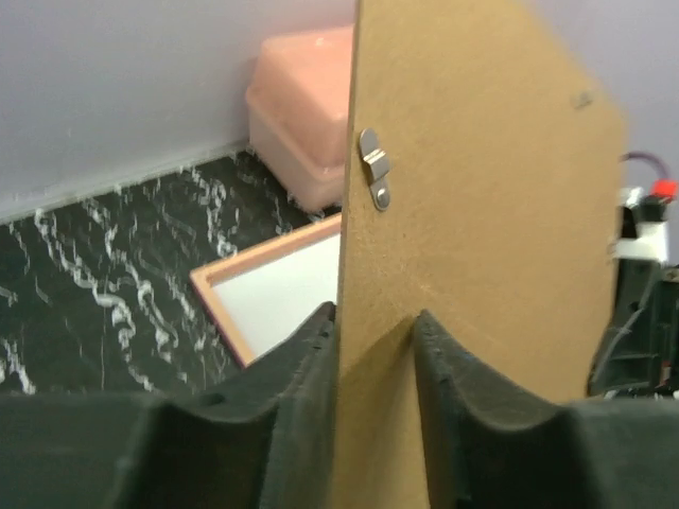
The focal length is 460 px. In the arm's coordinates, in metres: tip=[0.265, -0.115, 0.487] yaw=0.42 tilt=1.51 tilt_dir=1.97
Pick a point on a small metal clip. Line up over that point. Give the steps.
Small metal clip: at (373, 156)
Where the gripper would land: (376, 313)
Error right in the picture ≈ -0.016 m
Error up in the picture ≈ 0.026 m
Picture right, in the arm's axes = (cos(yaw), sin(yaw)) = (cos(0.42), sin(0.42)) = (0.913, 0.408)
Picture up, in the arm's axes = (-sin(yaw), cos(yaw)) = (-0.408, 0.913)
Move = error right × picture right + error up × picture up = -0.016 × (0.913, 0.408) + 0.026 × (-0.408, 0.913) = (-0.025, 0.017) m
Goal = tip + move = (0.265, -0.115) + (-0.025, 0.017) = (0.240, -0.098) m
Distance to move = √((-0.025)² + 0.017²) = 0.030 m
Lined up before moving (within 0.02 m)? 0.030 ≥ 0.02, so no
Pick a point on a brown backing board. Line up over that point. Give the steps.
Brown backing board: at (495, 122)
Where the gripper would land: (376, 313)
Error right in the picture ≈ 0.040 m
Error up in the picture ≈ 0.081 m
Picture right, in the arm's axes = (cos(yaw), sin(yaw)) = (cos(0.42), sin(0.42)) = (0.913, 0.408)
Picture up, in the arm's axes = (-sin(yaw), cos(yaw)) = (-0.408, 0.913)
Move = error right × picture right + error up × picture up = 0.040 × (0.913, 0.408) + 0.081 × (-0.408, 0.913) = (0.003, 0.090) m
Goal = tip + move = (0.265, -0.115) + (0.003, 0.090) = (0.268, -0.025) m
Distance to move = √(0.003² + 0.090²) = 0.090 m
Lined up before moving (within 0.02 m)? 0.090 ≥ 0.02, so no
